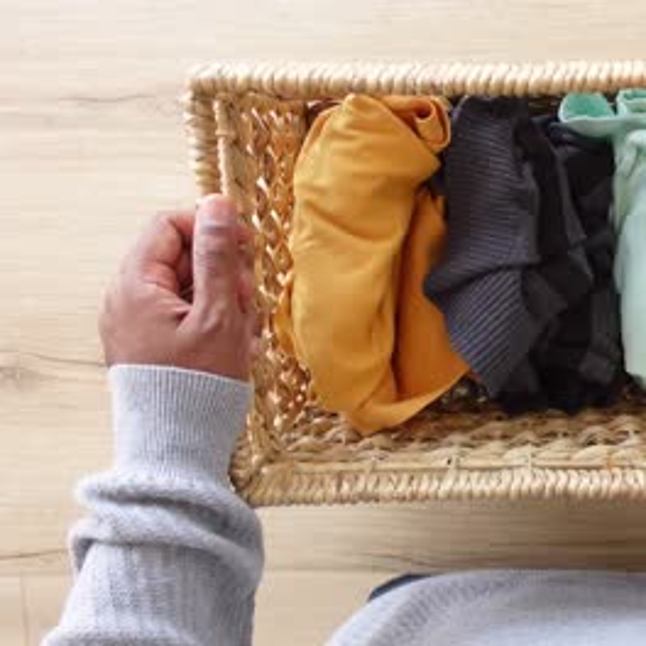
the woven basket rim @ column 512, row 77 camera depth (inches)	40
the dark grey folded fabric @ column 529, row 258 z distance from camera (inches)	44
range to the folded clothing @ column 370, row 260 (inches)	44
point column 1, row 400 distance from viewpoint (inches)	54
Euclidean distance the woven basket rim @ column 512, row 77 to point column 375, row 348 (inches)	9
